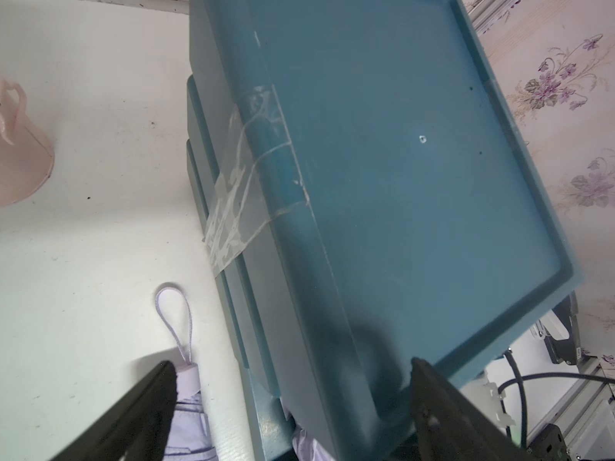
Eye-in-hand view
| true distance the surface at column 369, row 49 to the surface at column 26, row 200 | 0.323 m |
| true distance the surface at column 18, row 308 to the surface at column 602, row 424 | 0.922 m |
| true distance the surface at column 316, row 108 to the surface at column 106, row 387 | 0.288 m |
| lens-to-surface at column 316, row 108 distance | 0.112 m |
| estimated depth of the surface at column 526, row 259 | 0.156 m |
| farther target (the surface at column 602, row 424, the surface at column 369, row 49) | the surface at column 602, row 424 |
